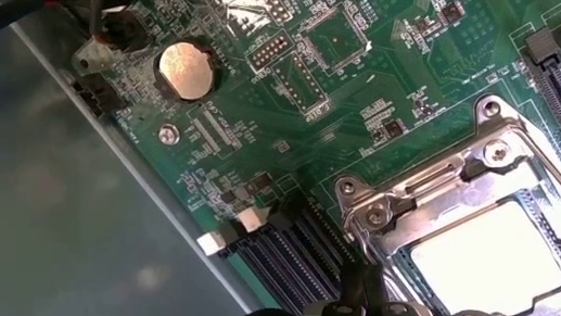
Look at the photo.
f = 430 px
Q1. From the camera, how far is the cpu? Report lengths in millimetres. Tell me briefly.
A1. Looks like 147 mm.

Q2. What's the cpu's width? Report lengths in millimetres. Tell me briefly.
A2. Something like 42 mm.

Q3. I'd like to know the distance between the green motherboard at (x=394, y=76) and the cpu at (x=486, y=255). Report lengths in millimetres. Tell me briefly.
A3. 70 mm

